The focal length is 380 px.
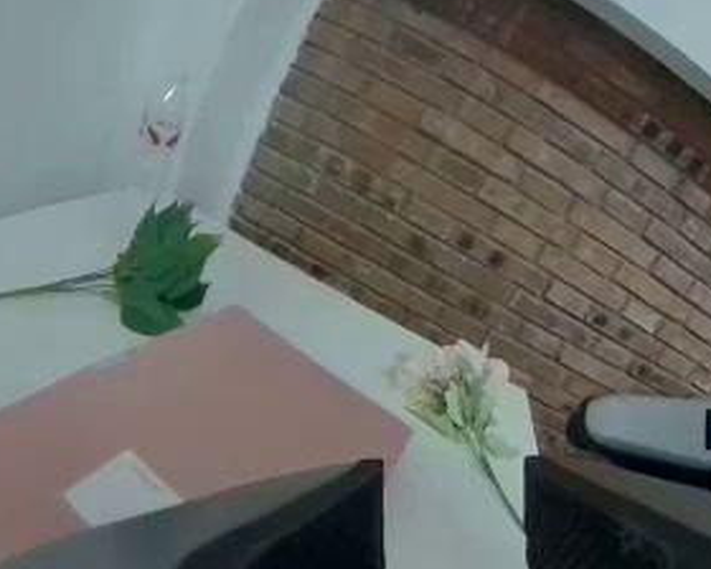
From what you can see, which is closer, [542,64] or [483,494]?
[483,494]

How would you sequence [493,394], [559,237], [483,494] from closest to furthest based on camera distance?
[483,494] < [493,394] < [559,237]

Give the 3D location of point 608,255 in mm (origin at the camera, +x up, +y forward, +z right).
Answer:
(65, 709, 541)

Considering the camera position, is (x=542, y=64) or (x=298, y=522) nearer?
(x=298, y=522)

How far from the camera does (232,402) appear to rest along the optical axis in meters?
0.325

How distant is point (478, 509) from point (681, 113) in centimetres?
83.6

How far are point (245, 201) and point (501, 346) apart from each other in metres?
0.688

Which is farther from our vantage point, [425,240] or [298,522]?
[425,240]

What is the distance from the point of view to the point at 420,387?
1.631 ft

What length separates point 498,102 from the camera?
681 millimetres

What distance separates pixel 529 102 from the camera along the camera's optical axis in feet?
2.173

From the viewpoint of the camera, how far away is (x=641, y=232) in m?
0.672

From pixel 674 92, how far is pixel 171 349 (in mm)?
944

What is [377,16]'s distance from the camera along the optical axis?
2.273 feet

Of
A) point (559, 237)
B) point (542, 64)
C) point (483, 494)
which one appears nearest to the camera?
point (483, 494)

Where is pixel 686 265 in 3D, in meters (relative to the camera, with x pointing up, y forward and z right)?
(0.043, 0.659, 0.739)

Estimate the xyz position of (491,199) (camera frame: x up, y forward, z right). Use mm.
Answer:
(179, 745, 275)

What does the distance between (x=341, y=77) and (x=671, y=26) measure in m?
0.633

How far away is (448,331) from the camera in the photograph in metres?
0.869

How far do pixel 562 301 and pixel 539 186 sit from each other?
0.266 metres

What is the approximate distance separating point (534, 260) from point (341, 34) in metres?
0.630

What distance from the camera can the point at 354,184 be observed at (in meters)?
0.818

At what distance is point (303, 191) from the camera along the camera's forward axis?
85.5 cm
